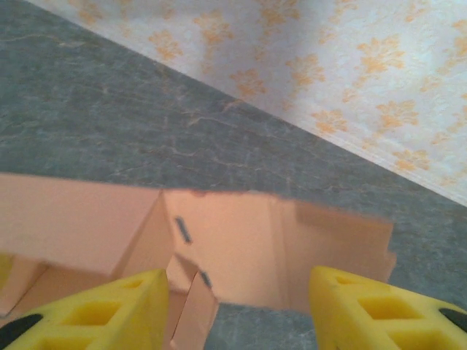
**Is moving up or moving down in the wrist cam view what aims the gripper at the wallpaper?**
Up.

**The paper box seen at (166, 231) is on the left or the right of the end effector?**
Left.

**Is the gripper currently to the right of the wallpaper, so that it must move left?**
No.

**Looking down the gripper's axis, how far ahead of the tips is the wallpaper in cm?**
32 centimeters.

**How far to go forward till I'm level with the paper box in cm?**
3 centimeters.

